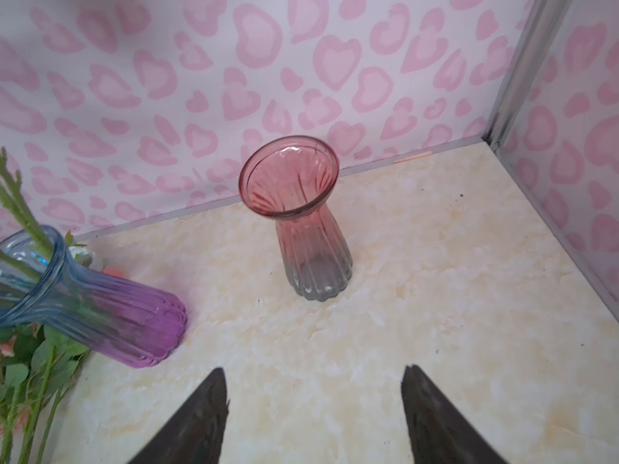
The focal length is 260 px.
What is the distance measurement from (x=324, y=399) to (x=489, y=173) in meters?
0.45

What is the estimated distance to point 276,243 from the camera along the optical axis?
47.5cm

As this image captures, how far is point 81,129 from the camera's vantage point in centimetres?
43.5

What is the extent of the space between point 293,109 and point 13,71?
0.39 metres

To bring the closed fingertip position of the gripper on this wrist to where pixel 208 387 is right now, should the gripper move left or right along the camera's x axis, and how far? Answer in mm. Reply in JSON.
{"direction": "left", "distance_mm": 32}

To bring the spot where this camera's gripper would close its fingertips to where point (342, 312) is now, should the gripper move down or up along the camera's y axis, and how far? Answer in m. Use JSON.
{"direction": "down", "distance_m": 0.062}

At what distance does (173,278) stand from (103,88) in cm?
30.0

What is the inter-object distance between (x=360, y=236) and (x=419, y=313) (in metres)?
0.15

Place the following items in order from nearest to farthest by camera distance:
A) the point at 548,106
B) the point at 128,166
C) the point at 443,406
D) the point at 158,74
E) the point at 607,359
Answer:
the point at 443,406 < the point at 607,359 < the point at 158,74 < the point at 548,106 < the point at 128,166

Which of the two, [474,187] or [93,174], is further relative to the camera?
[93,174]

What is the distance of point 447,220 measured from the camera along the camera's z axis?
1.408ft

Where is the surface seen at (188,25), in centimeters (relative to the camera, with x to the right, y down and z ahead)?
(-15.9, -25.6, 34.8)

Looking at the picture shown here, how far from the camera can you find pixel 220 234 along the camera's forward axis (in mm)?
514

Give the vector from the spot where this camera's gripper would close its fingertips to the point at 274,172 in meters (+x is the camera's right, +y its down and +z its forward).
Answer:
(-0.039, -0.111, 0.191)

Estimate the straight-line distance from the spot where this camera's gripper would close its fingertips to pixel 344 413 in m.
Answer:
0.28

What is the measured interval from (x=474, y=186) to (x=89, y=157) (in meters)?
0.69

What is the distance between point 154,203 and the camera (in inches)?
22.62

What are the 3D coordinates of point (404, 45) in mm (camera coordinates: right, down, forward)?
(144, -263, 391)

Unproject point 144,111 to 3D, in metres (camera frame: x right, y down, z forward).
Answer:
(-0.267, -0.183, 0.425)

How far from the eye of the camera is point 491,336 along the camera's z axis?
331 mm

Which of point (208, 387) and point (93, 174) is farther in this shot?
point (93, 174)

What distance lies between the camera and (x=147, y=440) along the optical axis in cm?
35.1

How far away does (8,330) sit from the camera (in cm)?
41.4

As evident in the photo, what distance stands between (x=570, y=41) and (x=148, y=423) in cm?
77.4

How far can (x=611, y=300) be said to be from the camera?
36.4 cm

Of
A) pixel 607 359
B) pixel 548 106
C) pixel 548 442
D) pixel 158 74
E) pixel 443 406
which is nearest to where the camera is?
pixel 443 406

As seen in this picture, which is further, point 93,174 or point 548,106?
point 93,174
